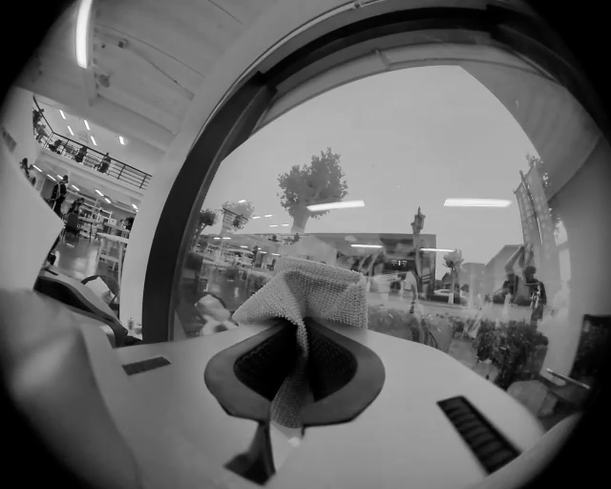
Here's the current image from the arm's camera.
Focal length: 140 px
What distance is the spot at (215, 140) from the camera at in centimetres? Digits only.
59.1

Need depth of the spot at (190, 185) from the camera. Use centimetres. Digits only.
53.5

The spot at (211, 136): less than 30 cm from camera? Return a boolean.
false

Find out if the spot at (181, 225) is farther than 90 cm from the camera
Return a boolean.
false

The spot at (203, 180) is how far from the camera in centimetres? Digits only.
58.0

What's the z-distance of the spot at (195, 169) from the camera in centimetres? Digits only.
54.1

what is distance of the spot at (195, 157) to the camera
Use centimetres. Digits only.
53.0

